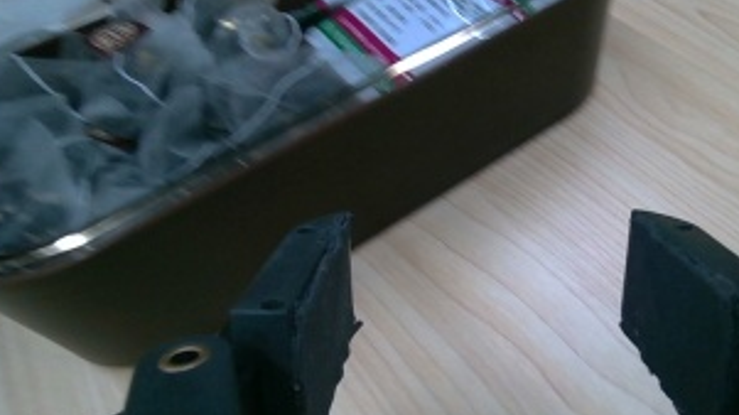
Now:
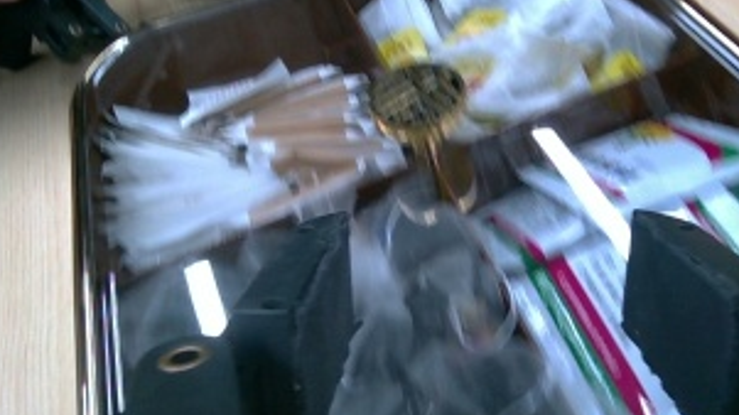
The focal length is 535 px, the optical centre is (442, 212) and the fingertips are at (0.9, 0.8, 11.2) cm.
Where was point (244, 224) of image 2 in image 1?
[60, 29]
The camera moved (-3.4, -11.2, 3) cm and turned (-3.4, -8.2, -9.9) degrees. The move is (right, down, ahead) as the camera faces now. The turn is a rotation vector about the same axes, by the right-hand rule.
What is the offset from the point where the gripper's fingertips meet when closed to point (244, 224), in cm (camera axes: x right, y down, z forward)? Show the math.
Match in image 1: (60, 29)
Lens distortion: small
Without the rotation = (60, 29) rotated by (3.4, 8.2, 9.9) degrees = (194, -44)
Parallax in y = -44 − 224 = -268 px
Pixels from centre = -44 − 212 = -256 px
Depth = (focal length × move down − pixels from centre × move ahead) ÷ parallax = (535 × (-11.2) − (-256) × 3) ÷ (-268) = (-5992 − (-768)) ÷ (-268) = -5224 ÷ (-268) = 19.5 cm
Right of the camera = (x − centre x) × depth ÷ focal length = (244 − 442) × 19.5 ÷ 535 = -7.2 cm
Down from the camera = (y − centre y) × depth ÷ focal length = (224 − 212) × 19.5 ÷ 535 = 0.4 cm
Offset = (right, down, depth) − fingertips = (-7.2, 0.4, 19.5) − (0.9, 0.8, 11.2) = (-8.1, -0.4, 8.3) cm
Between the fingers? no
